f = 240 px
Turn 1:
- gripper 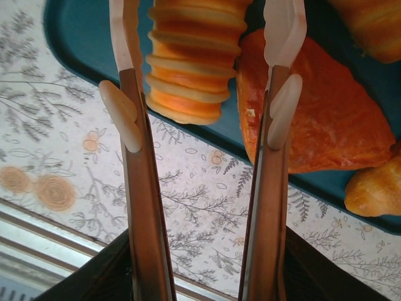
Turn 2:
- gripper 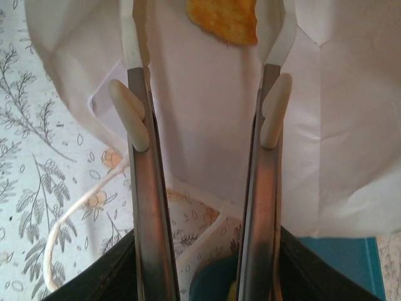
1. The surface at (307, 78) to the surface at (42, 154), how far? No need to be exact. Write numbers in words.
Twenty-six centimetres.
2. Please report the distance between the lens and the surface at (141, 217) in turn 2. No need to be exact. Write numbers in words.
Seven centimetres.
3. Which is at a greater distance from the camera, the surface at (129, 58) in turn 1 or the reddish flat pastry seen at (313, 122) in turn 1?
The reddish flat pastry seen at (313, 122) in turn 1.
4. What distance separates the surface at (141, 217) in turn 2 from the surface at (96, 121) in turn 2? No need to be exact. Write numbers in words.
Fifteen centimetres.
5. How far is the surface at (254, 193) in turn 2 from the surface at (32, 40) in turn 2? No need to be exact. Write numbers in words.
Twenty-one centimetres.
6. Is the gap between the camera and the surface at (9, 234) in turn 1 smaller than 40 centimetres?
Yes.
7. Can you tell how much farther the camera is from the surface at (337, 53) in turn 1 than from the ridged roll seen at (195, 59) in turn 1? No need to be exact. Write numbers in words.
Three centimetres.
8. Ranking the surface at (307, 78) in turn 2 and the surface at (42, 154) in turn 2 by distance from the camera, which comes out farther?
The surface at (307, 78) in turn 2.
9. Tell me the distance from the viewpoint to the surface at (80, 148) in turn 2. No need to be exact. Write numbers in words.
Nineteen centimetres.
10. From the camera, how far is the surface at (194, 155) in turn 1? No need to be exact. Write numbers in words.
Twenty-two centimetres.
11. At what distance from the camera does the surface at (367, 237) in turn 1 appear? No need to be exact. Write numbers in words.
Twenty-five centimetres.
